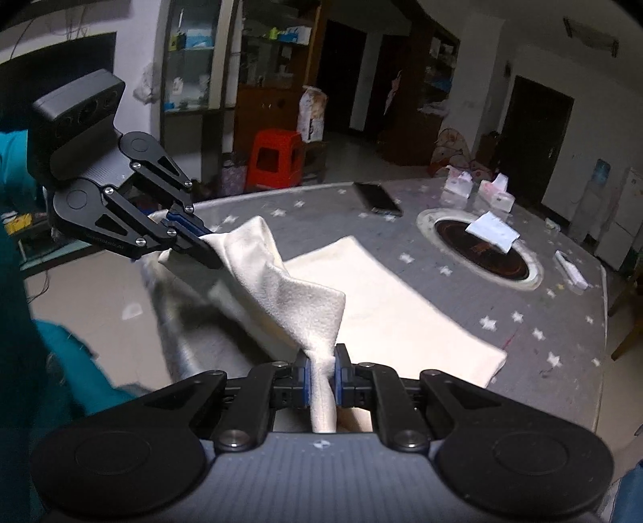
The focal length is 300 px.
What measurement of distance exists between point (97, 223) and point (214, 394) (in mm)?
169

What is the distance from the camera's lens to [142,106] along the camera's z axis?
4.729 feet

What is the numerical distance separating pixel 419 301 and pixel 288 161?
1878 mm

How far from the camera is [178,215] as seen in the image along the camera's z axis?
0.703 ft

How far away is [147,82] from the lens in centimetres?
135.0

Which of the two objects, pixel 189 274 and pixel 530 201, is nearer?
pixel 189 274

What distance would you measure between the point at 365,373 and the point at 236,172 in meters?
2.004

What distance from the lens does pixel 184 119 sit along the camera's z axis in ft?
5.350

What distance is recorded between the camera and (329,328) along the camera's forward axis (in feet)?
0.445

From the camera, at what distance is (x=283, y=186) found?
210.1 cm

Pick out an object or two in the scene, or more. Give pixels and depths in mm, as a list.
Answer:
- red stool [273,159]: 2025 mm
- black phone [377,198]: 637 mm
- cloth [394,317]: 337 mm
- dark inset round plate [482,250]: 562 mm

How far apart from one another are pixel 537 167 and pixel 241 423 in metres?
5.211

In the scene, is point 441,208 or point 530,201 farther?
point 530,201

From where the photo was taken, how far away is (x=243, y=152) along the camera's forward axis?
6.524 ft

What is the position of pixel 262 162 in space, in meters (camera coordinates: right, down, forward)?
(-0.437, -0.854, 2.056)

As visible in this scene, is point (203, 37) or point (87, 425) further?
point (203, 37)

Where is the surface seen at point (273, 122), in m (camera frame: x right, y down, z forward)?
(-0.379, -1.241, 2.124)

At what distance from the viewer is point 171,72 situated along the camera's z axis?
121.8cm
